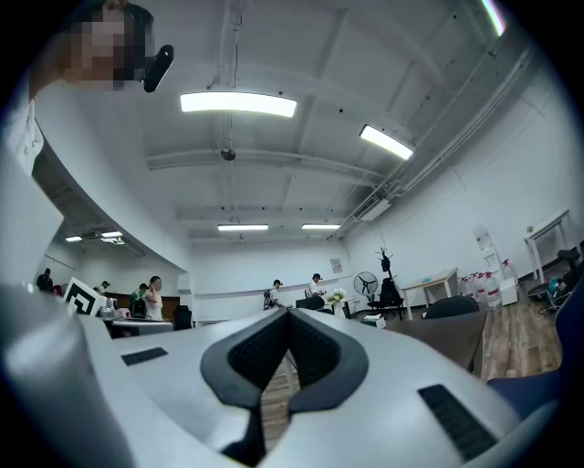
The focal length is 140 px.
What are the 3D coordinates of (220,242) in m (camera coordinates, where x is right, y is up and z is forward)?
(-2.203, -0.070, 3.965)

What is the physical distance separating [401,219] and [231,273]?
4.785m

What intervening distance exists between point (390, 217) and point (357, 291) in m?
2.397

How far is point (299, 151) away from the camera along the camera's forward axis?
2.217 metres

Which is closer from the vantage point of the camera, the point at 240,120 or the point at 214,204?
the point at 240,120

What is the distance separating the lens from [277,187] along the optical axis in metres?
2.926

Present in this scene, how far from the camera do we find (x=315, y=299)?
1.489 metres

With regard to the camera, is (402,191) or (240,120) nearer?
(240,120)

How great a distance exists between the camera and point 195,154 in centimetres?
177.4

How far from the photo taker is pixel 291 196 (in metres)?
3.230

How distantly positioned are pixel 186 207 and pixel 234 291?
2.514 meters

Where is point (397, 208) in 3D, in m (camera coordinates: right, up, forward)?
(2.718, 0.815, 3.017)

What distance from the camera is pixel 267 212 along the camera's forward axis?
348.2cm

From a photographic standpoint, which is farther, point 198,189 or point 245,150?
point 198,189

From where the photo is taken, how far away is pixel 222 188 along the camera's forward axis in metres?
2.591

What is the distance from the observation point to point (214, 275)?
3569 millimetres

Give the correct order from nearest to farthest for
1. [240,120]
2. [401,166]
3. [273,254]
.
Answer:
[240,120] → [401,166] → [273,254]

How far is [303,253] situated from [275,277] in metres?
1.219

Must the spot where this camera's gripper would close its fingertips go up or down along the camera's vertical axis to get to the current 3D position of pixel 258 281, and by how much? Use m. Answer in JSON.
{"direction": "down", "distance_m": 1.145}

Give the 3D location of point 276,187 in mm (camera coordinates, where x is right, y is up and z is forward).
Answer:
(-334, 1159, 2924)

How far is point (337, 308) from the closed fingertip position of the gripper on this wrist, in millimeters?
1158

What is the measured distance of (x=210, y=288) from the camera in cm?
340.6

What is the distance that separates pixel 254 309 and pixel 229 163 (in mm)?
3576

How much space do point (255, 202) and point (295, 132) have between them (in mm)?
1815

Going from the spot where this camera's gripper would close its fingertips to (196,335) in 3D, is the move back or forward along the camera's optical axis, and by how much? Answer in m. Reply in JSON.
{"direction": "back", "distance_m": 0.055}

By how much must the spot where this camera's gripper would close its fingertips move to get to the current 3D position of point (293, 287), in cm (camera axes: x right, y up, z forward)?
(4.6, -137.3, 395.5)

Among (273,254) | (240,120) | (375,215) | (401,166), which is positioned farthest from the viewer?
(273,254)
